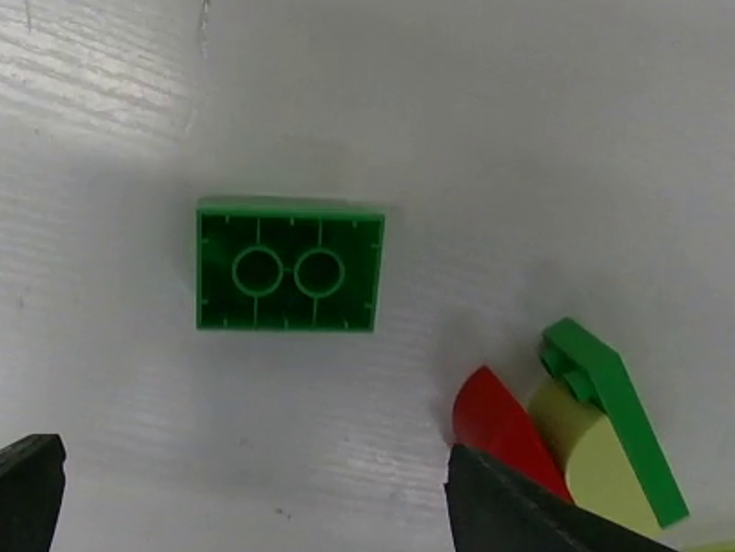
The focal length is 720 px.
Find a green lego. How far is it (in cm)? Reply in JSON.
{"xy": [576, 356], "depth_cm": 20.0}
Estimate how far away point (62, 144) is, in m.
0.188
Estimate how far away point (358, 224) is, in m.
0.182
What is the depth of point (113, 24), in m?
0.178
